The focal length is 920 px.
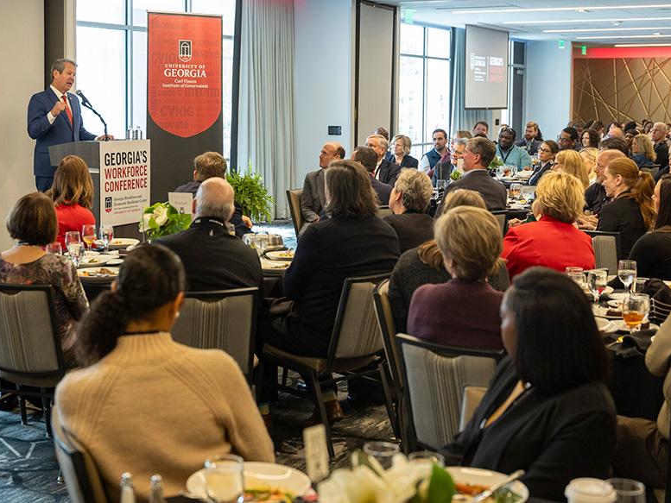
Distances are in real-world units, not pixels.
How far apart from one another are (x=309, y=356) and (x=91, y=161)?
3.37 m

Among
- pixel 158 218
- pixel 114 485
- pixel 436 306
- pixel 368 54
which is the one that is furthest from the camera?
pixel 368 54

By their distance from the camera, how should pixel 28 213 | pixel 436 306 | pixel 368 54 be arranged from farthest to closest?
pixel 368 54
pixel 28 213
pixel 436 306

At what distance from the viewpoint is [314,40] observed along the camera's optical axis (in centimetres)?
1296

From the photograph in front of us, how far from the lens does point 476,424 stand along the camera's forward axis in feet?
7.53

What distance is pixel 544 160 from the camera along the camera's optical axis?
31.7 ft

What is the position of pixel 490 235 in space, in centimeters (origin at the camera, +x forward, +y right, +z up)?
(311, 52, 6)

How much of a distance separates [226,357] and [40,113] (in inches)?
223

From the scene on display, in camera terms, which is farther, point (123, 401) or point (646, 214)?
point (646, 214)

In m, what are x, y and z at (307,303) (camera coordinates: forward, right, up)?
(4.28, -0.13, -0.24)

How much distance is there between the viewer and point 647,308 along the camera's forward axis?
11.2 feet

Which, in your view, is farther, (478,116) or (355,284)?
(478,116)

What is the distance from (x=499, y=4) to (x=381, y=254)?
10.7 m

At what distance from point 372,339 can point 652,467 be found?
1.68 m

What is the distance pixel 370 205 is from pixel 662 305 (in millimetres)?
1420

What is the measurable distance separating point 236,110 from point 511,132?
3.93 meters

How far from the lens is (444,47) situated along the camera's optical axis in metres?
18.5

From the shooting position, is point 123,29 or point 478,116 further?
point 478,116

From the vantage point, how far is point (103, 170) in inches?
269

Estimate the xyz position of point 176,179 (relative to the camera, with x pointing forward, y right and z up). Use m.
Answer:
(8.32, -1.46, 0.66)

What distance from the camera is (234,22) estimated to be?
1175cm

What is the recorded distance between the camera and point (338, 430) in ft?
15.0

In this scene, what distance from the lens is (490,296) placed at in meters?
3.03
